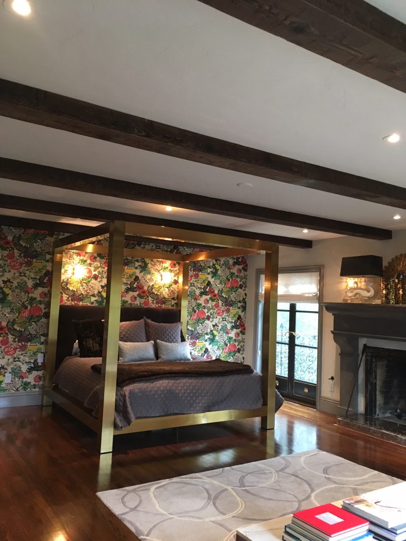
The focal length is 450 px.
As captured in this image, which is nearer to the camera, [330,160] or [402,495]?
[402,495]

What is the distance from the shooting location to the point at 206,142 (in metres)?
2.82

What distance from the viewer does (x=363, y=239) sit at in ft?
19.7

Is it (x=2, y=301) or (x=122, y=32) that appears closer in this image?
(x=122, y=32)

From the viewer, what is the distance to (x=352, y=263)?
19.0 ft

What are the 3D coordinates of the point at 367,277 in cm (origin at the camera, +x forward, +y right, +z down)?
(588, 212, 9)

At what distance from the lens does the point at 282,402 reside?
5.20m

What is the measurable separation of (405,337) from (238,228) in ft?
8.05

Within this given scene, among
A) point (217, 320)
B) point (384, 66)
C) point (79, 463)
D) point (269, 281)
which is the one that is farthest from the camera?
point (217, 320)

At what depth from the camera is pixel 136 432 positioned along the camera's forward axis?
450 cm

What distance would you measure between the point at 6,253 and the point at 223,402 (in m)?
3.25

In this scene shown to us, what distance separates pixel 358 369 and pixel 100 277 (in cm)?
365

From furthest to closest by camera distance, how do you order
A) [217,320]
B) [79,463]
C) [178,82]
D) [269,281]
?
[217,320] > [269,281] > [79,463] > [178,82]

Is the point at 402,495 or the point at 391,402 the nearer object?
the point at 402,495

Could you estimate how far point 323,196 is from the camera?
13.7 feet

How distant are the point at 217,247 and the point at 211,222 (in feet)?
5.46

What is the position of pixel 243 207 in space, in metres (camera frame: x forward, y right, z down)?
(4.58, 0.41, -0.63)

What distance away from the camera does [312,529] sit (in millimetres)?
1888

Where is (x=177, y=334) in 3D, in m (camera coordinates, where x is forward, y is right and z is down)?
(6.29, -0.35, 0.88)

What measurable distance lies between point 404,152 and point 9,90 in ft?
7.78

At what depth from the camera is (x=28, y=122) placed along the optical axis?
2691 mm

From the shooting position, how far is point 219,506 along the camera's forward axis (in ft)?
9.93

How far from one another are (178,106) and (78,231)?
389cm
